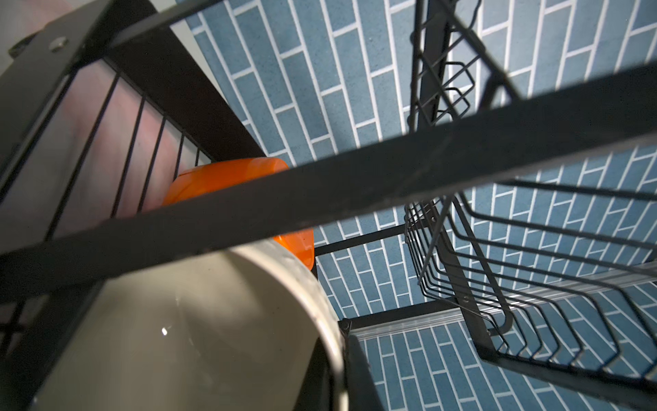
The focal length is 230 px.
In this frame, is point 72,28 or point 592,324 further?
point 592,324

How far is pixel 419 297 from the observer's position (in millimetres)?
667

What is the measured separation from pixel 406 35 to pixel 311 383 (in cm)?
40.6

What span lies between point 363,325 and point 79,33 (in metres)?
0.297

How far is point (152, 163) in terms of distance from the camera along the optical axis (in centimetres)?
16.4

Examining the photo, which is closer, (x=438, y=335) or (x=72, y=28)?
(x=72, y=28)

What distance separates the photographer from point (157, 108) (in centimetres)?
17.9

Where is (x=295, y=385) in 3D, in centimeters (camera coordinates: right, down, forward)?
(-1.7, 6.9, 10.0)

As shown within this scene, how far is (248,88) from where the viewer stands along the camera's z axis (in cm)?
36.5

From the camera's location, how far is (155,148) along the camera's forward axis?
170 millimetres

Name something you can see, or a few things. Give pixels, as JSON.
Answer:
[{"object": "orange bowl", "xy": [231, 174]}]

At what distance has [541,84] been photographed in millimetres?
368

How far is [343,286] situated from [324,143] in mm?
373

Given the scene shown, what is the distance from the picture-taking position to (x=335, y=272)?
0.600 meters

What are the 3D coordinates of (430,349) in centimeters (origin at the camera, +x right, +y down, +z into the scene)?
(27.0, 35.2, 65.1)

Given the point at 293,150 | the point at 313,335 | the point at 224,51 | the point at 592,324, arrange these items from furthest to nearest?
the point at 592,324 → the point at 293,150 → the point at 224,51 → the point at 313,335

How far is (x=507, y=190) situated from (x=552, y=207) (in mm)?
126

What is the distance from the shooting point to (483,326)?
24.3 centimetres
